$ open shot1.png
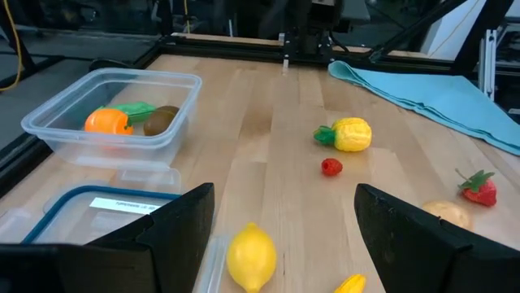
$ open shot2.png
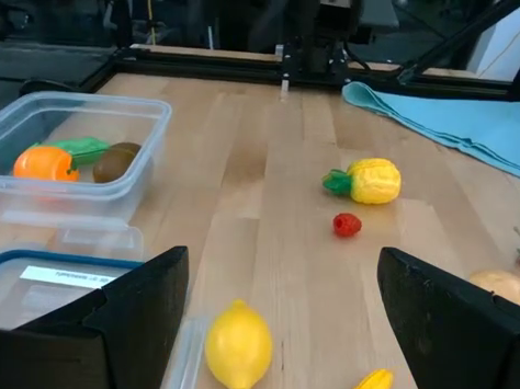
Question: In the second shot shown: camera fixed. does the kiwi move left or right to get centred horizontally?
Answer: Right.

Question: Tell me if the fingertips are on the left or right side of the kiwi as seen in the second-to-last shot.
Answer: Right.

